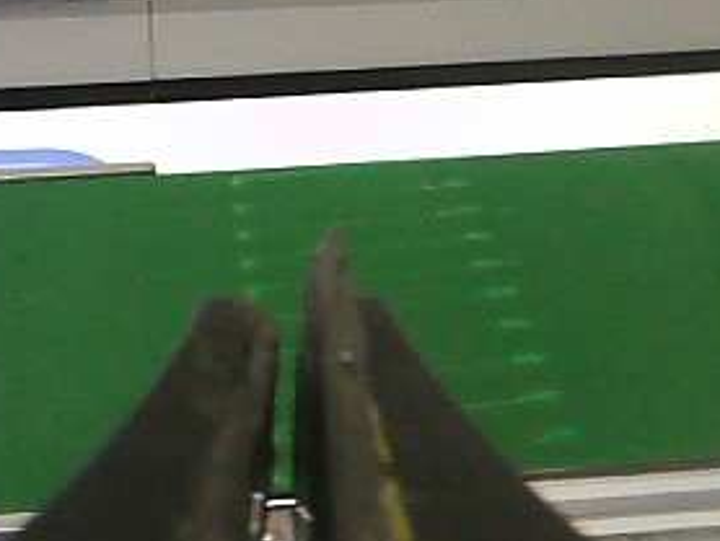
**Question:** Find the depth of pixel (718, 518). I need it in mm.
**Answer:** 347

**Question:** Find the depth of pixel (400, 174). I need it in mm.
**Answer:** 440

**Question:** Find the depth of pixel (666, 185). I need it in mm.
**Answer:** 437

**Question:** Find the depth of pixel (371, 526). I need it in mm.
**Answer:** 82

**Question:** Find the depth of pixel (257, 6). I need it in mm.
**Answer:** 593

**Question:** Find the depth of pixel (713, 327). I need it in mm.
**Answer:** 377

